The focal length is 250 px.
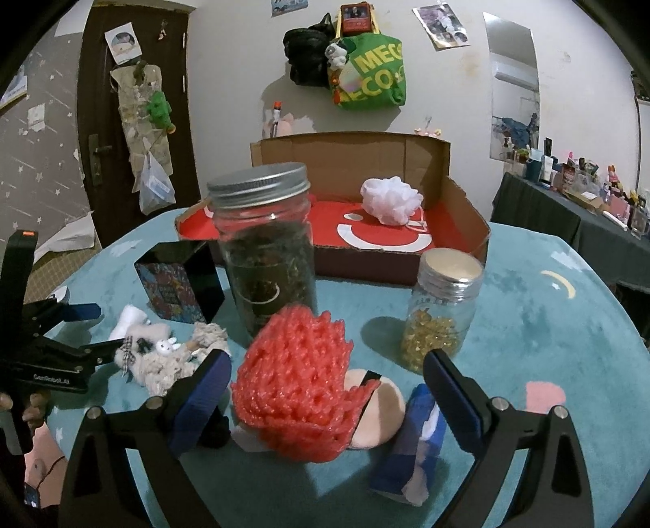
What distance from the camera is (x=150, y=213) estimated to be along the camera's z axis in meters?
1.082

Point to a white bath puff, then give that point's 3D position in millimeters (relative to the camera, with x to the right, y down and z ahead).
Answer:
(390, 201), at (93, -115, 336)

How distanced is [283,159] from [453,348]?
1.467 ft

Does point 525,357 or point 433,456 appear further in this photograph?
point 525,357

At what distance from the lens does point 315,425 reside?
0.085 meters

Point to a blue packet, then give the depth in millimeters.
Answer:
[410, 443], 106 millimeters

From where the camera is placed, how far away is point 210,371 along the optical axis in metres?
0.087

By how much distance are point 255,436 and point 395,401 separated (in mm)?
83

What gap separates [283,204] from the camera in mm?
118

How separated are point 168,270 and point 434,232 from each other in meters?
0.342

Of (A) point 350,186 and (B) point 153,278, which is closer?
(B) point 153,278

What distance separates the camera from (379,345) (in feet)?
0.601

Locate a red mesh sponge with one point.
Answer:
[297, 382]

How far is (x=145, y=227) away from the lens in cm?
48.1

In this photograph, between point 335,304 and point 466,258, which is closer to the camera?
point 466,258

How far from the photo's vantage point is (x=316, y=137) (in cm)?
40.7

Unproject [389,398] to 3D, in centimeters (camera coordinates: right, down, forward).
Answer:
(3.8, 6.9, 13.4)

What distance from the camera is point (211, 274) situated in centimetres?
21.1

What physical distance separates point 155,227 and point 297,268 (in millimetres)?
504

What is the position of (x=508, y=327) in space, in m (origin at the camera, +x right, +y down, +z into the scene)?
(0.169, 0.042, 0.182)
